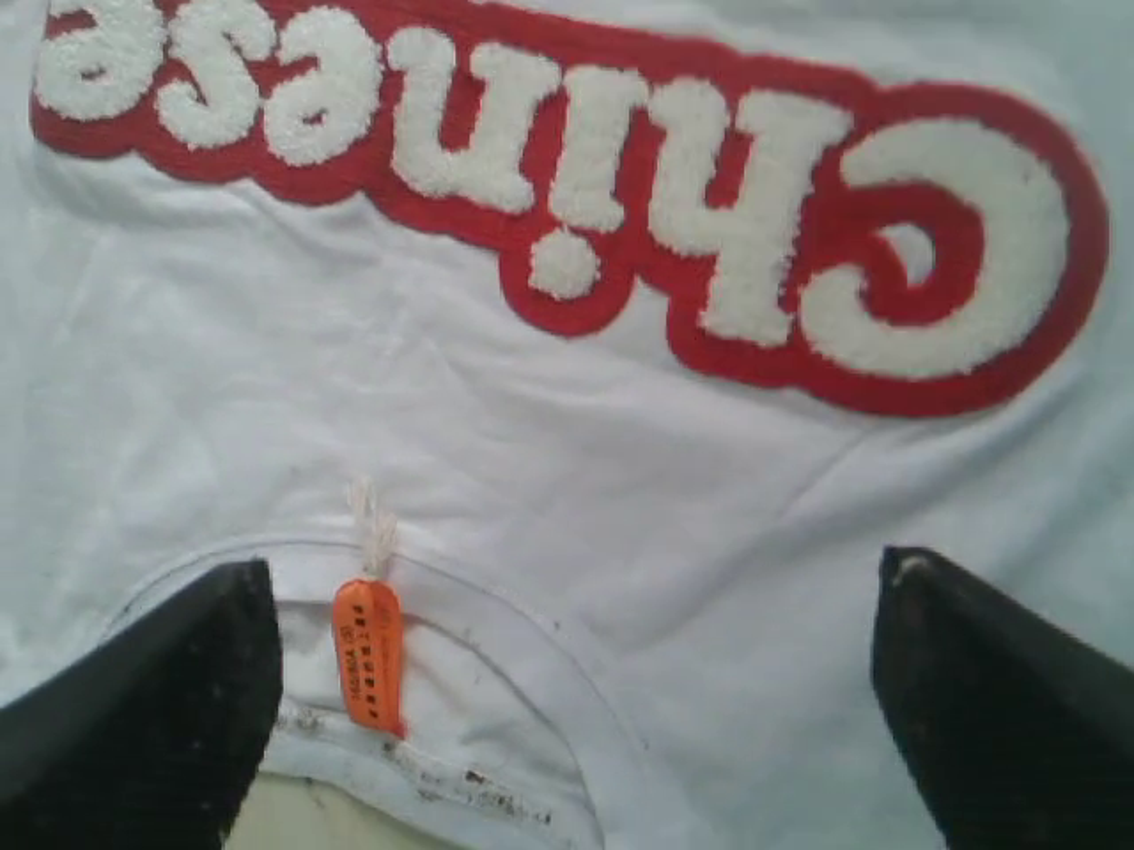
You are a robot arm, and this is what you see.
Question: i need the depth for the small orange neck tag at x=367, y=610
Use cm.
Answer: 25 cm

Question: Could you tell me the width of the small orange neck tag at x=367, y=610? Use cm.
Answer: 2 cm

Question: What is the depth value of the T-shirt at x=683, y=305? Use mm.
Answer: 240 mm

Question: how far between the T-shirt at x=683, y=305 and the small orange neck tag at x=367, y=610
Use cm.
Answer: 12 cm

